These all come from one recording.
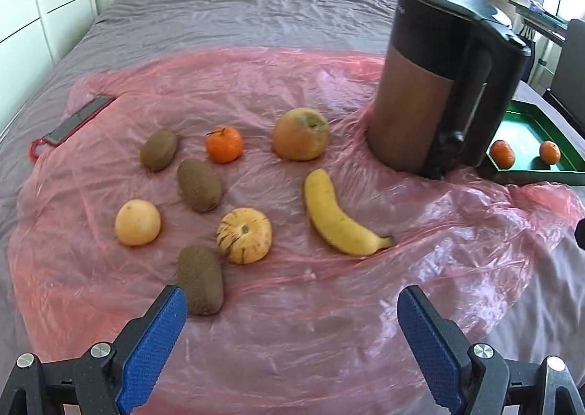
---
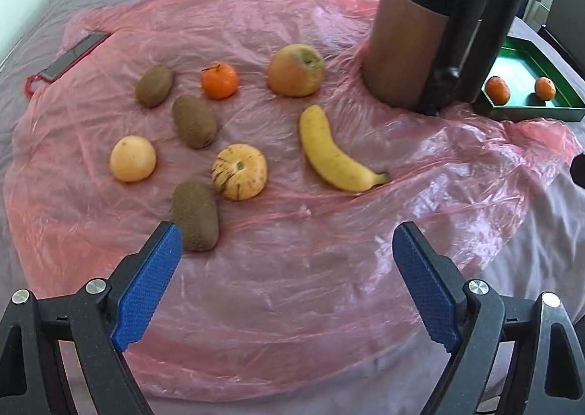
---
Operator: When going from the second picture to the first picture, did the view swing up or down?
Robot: up
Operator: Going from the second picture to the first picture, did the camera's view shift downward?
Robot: no
